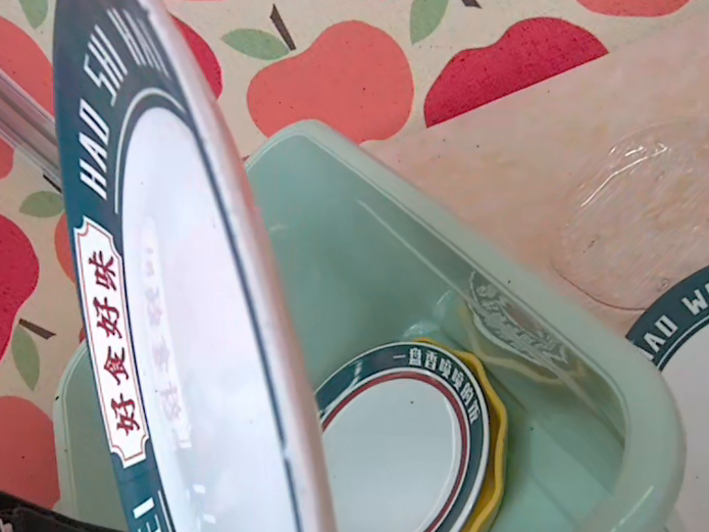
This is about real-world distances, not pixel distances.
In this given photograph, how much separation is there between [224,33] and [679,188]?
445 mm

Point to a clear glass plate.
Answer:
(665,204)

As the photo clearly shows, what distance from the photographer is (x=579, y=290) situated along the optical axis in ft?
1.641

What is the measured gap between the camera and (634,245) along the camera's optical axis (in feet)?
1.626

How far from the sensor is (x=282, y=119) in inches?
30.14

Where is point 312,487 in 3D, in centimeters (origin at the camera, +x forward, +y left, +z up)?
(8.7, 0.5, -2.7)

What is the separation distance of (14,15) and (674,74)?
24.88 inches

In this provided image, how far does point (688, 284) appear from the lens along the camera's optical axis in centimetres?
43.4

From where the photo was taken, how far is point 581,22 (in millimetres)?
636

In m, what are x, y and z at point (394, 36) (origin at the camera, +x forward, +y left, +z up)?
(0.676, -0.037, 0.201)

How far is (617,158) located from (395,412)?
26.5 cm

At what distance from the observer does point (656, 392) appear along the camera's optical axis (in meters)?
0.218

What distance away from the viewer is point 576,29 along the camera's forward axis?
641 mm

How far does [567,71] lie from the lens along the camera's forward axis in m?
0.669

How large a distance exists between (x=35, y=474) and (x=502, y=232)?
55.1 cm

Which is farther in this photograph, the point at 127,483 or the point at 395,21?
the point at 395,21
